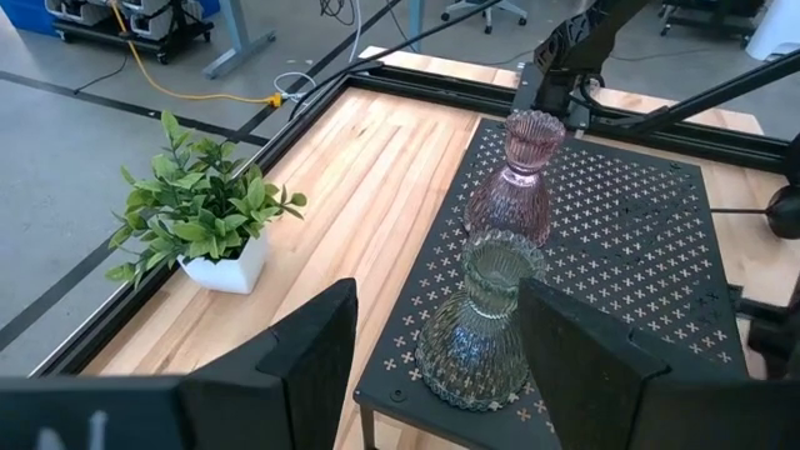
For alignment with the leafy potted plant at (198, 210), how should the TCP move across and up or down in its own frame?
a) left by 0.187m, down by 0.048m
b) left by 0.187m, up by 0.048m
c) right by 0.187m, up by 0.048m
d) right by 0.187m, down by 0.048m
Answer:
a)
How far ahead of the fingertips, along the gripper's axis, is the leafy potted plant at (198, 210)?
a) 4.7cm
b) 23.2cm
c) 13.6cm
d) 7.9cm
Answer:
b)
